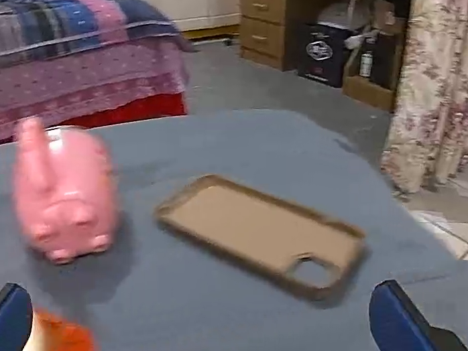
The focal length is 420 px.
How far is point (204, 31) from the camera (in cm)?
295.2
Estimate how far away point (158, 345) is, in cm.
21.9
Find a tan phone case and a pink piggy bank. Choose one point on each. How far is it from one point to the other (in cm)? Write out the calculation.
Tan phone case: pixel (274, 236), depth ~ 29.6 cm
Pink piggy bank: pixel (62, 182), depth ~ 25.4 cm
Gap in the image plane ~ 14.7 cm
Depth gap = 29.6 - 25.4 = 4.2 cm
Total distance = sqrt(gap in the image plane**2 + depth gap**2) = sqrt(14.7**2 + 4.2**2) = 15.3 cm
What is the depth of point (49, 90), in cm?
110.3
